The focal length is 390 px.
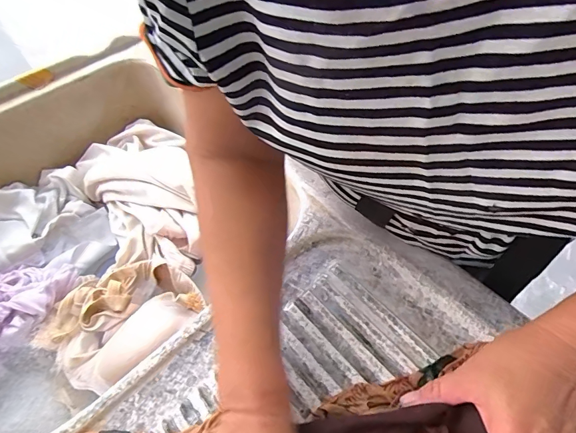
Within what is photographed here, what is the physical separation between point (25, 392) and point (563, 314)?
1.843 ft

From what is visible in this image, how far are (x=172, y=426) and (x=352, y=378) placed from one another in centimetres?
15.8

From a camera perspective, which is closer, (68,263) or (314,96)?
(314,96)

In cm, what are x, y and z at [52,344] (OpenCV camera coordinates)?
(-30.1, 16.3, 50.0)

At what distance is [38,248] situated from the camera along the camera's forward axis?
0.600 m

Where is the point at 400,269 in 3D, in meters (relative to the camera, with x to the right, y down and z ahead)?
(0.101, 0.048, 0.354)

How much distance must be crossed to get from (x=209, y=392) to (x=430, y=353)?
0.191 metres

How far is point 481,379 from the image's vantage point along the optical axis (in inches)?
10.33

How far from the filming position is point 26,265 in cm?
58.9

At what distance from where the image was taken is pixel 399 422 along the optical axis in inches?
10.94

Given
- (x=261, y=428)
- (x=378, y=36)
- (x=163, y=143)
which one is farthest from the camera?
(x=163, y=143)

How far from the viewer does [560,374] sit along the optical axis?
243 millimetres

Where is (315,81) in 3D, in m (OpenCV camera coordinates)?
(0.013, -0.064, 0.187)

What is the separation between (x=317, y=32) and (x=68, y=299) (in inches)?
20.27

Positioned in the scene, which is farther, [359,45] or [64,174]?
[64,174]

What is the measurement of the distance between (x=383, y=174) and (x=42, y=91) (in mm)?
629

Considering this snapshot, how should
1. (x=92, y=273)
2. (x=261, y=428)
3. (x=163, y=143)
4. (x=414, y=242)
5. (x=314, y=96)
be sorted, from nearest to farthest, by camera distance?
(x=314, y=96)
(x=261, y=428)
(x=414, y=242)
(x=92, y=273)
(x=163, y=143)

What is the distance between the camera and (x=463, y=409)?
0.275m

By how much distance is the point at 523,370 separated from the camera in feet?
0.818

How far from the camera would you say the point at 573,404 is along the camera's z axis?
0.240 metres

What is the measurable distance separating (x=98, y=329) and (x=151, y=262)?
0.104m

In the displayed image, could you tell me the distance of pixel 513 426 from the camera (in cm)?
23.5

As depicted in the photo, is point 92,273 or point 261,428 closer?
point 261,428
